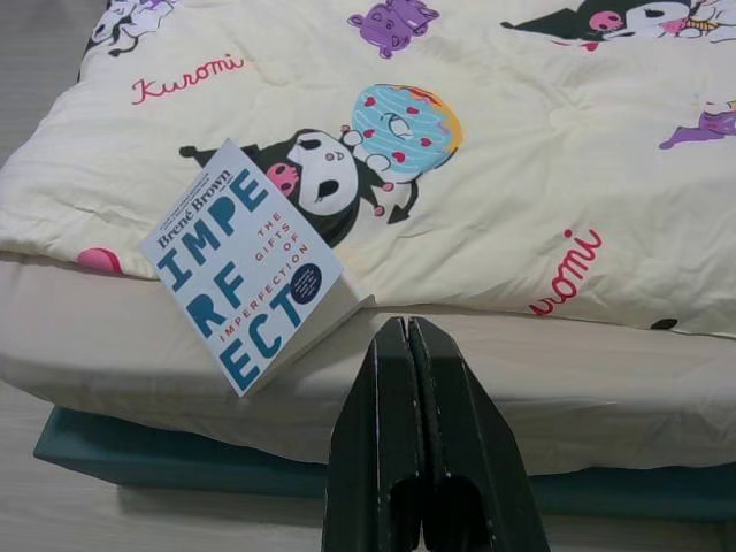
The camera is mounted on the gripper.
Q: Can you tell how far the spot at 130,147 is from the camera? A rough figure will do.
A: 52 cm
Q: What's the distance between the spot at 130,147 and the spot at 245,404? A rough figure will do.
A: 32 cm
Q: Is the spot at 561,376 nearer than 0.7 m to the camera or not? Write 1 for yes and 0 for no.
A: 1
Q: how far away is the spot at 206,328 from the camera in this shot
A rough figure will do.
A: 41 cm
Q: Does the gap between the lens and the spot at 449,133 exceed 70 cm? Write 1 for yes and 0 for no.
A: 0
